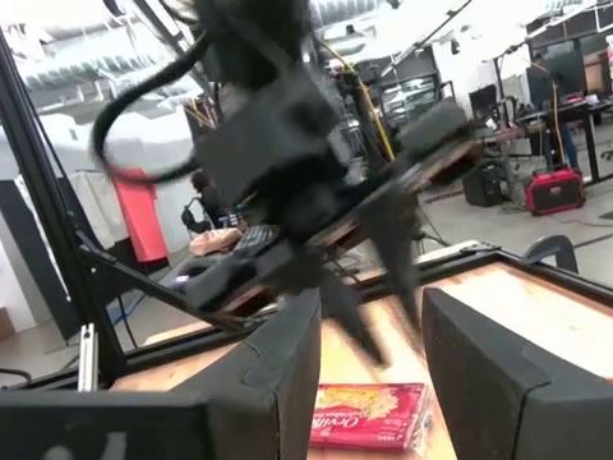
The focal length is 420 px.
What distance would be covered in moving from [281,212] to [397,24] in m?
5.160

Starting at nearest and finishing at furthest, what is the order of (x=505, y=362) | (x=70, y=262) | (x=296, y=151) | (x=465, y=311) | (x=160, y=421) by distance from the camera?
(x=160, y=421), (x=505, y=362), (x=465, y=311), (x=296, y=151), (x=70, y=262)

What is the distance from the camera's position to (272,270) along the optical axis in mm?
219

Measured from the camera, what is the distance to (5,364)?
3.658 metres

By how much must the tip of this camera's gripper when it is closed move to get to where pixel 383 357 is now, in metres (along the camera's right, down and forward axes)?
(0.019, 0.044, 0.094)

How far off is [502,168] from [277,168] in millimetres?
4151

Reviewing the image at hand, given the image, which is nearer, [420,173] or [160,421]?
[160,421]

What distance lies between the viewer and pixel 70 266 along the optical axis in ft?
2.279

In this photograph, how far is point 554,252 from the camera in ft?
2.184

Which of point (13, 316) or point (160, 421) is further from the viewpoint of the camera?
point (13, 316)

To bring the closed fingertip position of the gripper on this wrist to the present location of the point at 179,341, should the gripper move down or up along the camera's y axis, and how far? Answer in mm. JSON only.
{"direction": "down", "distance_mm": 180}

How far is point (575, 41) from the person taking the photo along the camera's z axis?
4049mm

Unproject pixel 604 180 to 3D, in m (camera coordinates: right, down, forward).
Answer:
(2.964, -0.490, 3.853)

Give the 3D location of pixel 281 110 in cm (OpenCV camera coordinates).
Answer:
(-1.0, -5.1, 17.9)

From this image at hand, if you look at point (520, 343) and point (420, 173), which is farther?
point (420, 173)

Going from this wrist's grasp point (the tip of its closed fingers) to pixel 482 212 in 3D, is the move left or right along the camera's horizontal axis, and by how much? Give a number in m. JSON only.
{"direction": "right", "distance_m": 1.737}

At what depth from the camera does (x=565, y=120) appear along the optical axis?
3.768 meters

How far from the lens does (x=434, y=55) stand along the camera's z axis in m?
4.881

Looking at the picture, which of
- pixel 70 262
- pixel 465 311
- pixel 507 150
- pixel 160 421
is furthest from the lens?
pixel 507 150

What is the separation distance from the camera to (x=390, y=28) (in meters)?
4.702

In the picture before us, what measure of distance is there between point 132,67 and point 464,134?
489.2 cm

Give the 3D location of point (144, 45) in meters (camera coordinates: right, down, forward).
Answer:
(-1.624, -1.871, 4.316)

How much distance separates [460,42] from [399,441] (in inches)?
209.39

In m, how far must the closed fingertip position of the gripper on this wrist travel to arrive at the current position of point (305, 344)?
0.036

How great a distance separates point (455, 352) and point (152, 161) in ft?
17.640

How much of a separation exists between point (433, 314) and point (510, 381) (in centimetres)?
3.3

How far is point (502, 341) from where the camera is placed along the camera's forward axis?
0.071 metres
